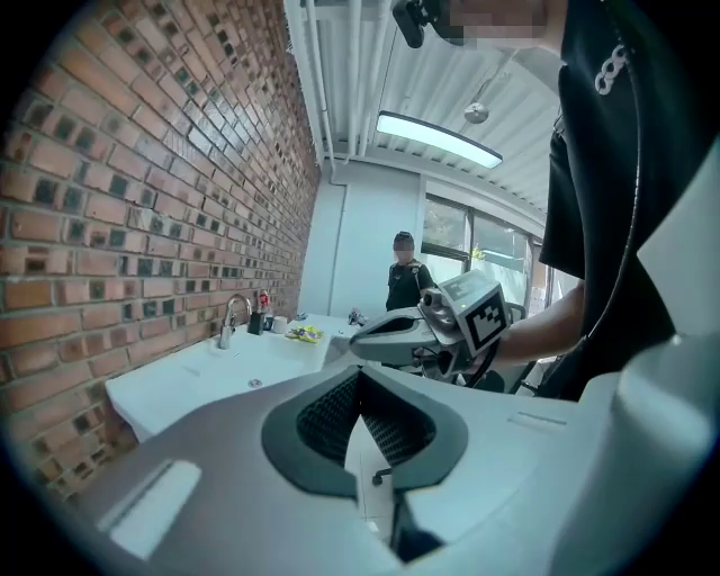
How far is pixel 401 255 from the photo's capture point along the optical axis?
153.6 centimetres

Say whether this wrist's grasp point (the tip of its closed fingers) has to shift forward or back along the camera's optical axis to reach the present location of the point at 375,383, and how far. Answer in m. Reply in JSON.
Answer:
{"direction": "back", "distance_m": 0.023}

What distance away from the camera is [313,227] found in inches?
78.76

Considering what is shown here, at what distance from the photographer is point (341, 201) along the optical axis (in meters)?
2.020

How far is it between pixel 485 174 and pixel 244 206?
117.76 inches

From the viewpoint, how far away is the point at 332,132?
1.702 metres

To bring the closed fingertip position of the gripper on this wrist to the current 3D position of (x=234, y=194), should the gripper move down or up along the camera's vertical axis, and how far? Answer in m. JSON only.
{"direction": "up", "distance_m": 0.457}

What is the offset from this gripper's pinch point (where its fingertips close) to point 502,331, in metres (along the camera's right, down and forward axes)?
(0.156, 0.000, 0.050)

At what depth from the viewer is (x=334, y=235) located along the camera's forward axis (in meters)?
2.023

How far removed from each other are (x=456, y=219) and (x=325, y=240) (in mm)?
2067

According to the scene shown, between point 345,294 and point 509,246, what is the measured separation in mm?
3150

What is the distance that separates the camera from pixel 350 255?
2.035 meters

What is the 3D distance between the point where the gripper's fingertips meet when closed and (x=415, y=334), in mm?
104

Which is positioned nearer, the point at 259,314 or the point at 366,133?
the point at 259,314

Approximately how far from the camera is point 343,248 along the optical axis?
202.7 centimetres

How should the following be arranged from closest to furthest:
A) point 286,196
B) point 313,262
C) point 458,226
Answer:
1. point 286,196
2. point 313,262
3. point 458,226

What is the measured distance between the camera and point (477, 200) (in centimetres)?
225.5

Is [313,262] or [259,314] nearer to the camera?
[259,314]

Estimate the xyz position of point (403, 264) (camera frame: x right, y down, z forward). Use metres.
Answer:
(0.402, -0.190, 1.559)

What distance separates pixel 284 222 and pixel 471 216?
2.846m

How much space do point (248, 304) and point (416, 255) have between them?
6.283 ft

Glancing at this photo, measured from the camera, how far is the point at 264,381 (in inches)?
21.00

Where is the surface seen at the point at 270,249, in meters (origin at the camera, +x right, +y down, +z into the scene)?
(-0.617, -0.248, 1.079)

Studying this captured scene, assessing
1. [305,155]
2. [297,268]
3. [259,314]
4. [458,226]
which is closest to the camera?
[259,314]

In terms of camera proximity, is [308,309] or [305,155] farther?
[308,309]

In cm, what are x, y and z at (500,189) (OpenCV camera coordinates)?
(226.4, -155.5, 208.2)

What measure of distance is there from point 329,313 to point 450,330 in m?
1.930
